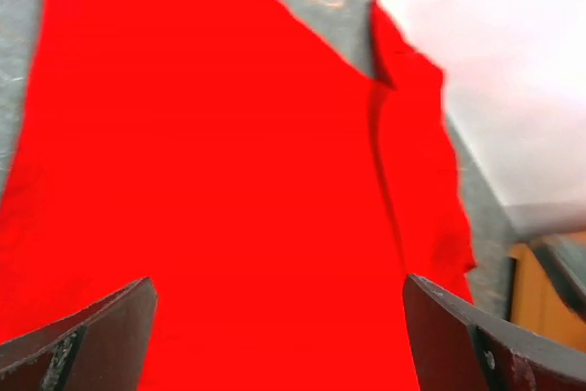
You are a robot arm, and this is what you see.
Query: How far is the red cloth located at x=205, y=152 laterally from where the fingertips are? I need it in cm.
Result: left: 5.4 cm
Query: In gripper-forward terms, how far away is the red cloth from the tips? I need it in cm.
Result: 17.0 cm
